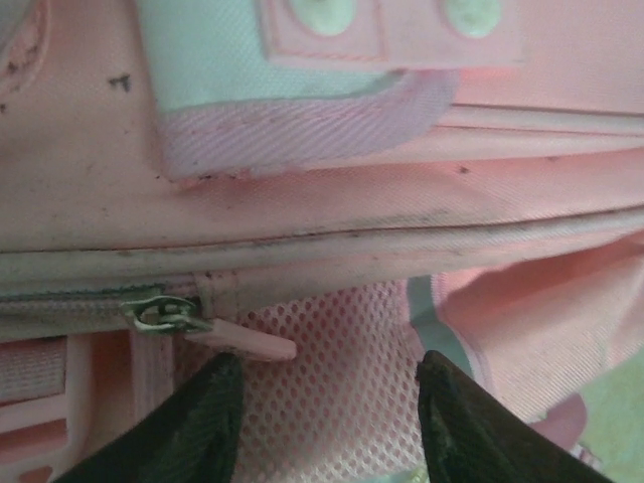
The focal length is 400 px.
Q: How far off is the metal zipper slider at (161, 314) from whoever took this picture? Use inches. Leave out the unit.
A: 3.4
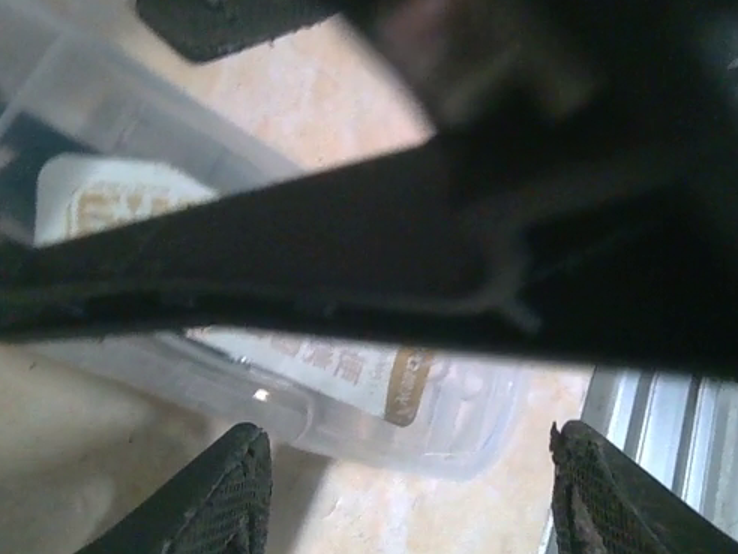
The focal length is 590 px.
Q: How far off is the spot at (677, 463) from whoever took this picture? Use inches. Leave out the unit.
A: 7.4
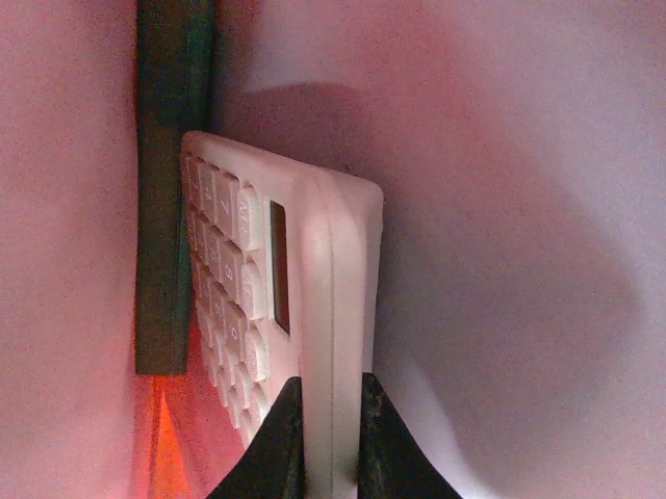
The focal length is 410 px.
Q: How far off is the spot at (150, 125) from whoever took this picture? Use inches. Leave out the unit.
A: 6.5
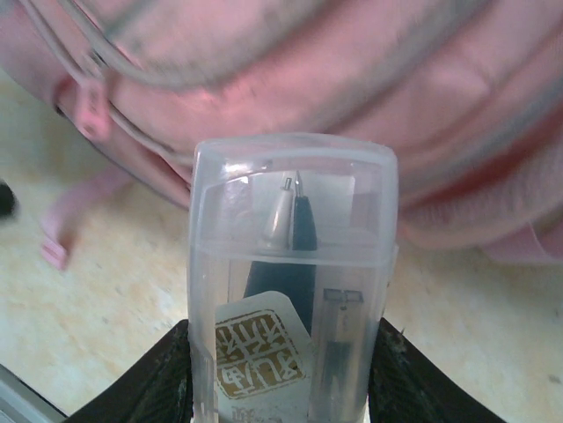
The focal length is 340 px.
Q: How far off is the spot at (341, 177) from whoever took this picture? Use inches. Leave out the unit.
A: 3.2
